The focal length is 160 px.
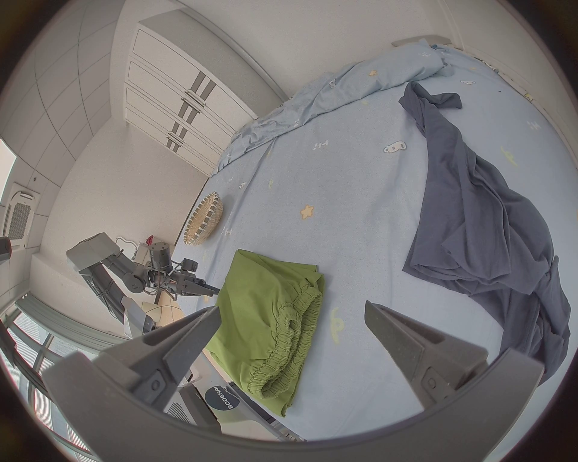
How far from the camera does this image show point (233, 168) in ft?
3.047

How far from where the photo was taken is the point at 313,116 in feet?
1.793

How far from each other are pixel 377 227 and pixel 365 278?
0.277 feet

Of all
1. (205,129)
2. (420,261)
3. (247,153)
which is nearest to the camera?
(420,261)

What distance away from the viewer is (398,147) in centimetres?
26.1

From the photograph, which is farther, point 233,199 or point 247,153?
point 247,153

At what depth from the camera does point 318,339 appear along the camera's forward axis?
21.3 cm

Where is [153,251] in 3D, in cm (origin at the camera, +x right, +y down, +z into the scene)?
(-32.3, 4.7, 29.8)

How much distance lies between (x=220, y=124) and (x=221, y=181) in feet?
2.836

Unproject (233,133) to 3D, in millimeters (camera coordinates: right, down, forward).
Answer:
(-571, -1024, 1419)

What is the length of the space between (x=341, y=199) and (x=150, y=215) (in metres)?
3.534

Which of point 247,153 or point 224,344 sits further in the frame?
point 247,153

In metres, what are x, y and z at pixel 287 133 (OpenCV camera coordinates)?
(-0.003, -0.457, 0.649)

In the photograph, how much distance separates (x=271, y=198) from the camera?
472 millimetres

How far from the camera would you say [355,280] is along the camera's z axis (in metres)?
0.221

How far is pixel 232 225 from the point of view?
55.4 cm

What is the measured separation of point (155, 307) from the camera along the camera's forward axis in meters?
2.325

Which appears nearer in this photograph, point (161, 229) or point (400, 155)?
point (400, 155)

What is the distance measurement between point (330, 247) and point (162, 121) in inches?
93.42

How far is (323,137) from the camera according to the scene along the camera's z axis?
0.446 m

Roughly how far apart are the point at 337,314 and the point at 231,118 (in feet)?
5.544

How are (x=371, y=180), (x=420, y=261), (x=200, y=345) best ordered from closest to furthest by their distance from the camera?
(x=200, y=345) → (x=420, y=261) → (x=371, y=180)

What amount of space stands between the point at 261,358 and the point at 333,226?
0.270 meters
